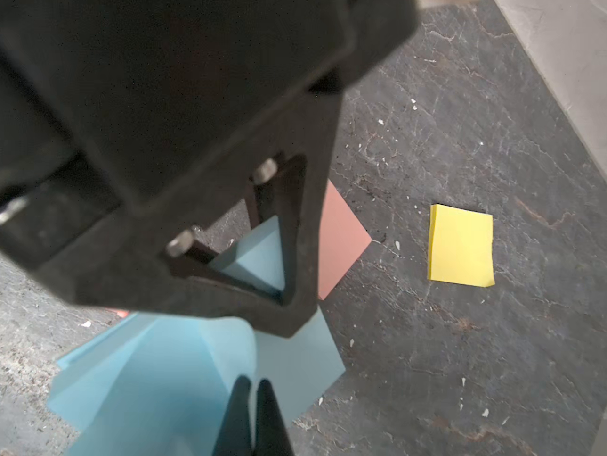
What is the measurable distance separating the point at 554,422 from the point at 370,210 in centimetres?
36.5

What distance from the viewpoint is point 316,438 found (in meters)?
0.300

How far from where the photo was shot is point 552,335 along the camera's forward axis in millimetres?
468

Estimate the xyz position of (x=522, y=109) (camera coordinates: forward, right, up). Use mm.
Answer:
(464, 287, 149)

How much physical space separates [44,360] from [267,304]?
0.209m

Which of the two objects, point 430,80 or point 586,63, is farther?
point 586,63

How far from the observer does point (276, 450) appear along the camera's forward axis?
0.068 meters

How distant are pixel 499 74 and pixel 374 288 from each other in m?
0.322

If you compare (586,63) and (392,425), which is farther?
(586,63)

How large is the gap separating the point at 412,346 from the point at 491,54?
0.359 m

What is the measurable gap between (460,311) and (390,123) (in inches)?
8.39

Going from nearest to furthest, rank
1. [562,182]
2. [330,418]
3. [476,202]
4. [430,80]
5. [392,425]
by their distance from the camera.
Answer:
[330,418] → [392,425] → [430,80] → [476,202] → [562,182]

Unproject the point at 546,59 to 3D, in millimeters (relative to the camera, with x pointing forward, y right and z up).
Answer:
(485, 332, 220)

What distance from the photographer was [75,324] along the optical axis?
21.0 cm

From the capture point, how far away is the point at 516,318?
43.8 cm

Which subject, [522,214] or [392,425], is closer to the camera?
[392,425]

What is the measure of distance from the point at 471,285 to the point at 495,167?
143 millimetres

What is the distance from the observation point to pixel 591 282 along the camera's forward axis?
51.5cm

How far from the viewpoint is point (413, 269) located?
362 mm

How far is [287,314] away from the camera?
10.6cm

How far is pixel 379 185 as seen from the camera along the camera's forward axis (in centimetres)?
34.5

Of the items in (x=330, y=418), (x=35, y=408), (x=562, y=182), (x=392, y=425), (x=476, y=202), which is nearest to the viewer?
(x=35, y=408)

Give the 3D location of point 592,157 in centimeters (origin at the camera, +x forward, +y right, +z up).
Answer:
(53.5, 42.2, 10.0)
